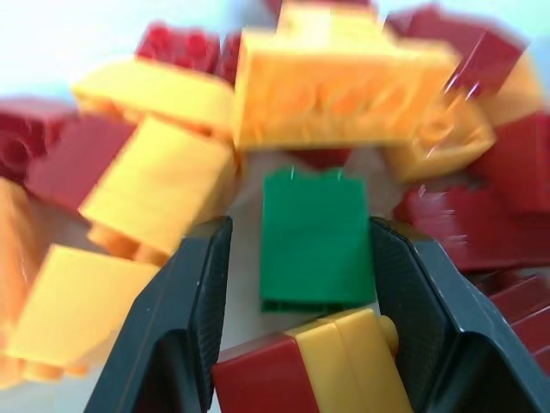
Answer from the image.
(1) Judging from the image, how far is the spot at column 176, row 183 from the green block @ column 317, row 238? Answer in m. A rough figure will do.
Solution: Just about 0.04 metres.
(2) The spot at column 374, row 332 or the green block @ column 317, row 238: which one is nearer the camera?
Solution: The closer one is the spot at column 374, row 332.
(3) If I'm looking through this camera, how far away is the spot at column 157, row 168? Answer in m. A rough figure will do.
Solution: The spot at column 157, row 168 sits about 0.10 metres away.
